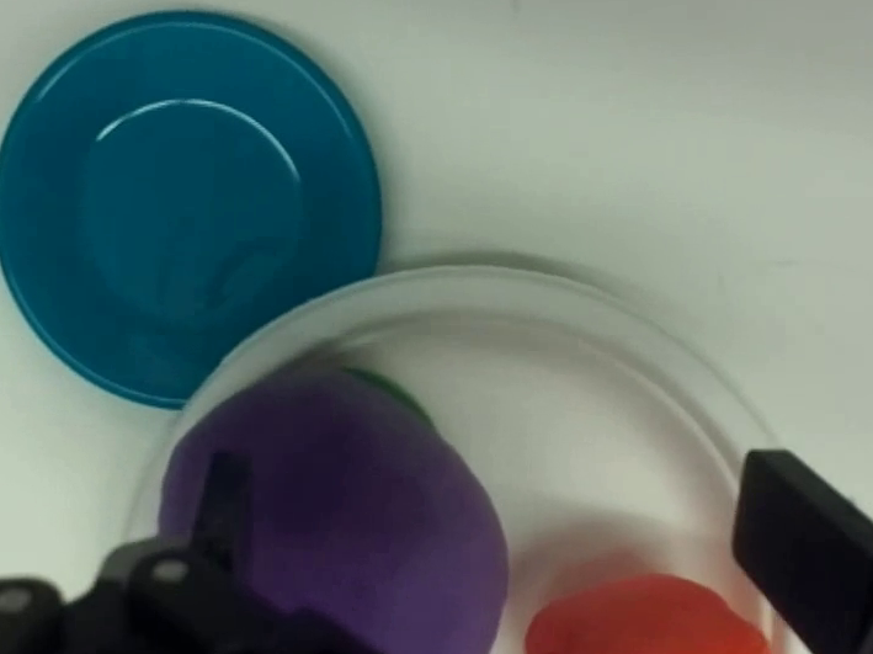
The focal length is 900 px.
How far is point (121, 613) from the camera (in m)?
0.114
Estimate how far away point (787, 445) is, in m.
0.239
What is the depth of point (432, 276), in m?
0.233
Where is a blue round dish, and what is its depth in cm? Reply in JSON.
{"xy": [190, 205], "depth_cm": 23.4}
